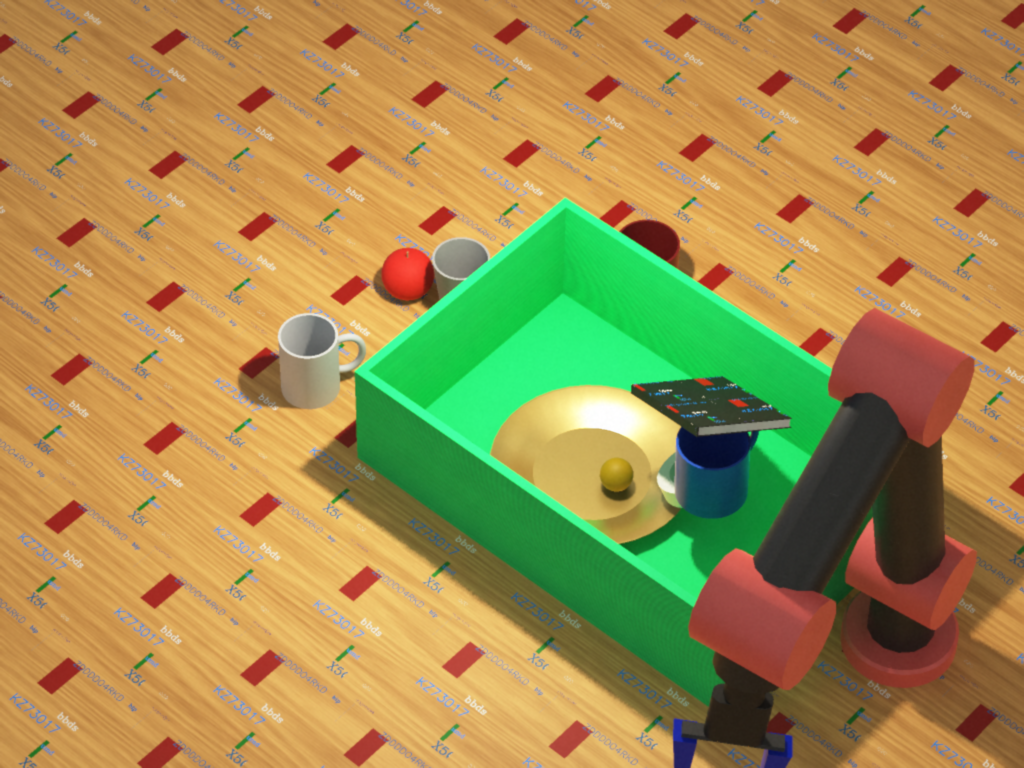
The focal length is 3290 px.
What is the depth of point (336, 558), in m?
4.11
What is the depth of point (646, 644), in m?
3.98
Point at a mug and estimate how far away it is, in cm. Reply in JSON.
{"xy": [712, 472], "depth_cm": 396.8}
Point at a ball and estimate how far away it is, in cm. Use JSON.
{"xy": [616, 474], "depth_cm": 414.0}
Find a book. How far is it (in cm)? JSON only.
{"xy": [710, 406], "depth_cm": 400.9}
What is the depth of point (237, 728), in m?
3.94
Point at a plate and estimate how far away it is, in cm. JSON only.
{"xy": [577, 449], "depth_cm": 421.5}
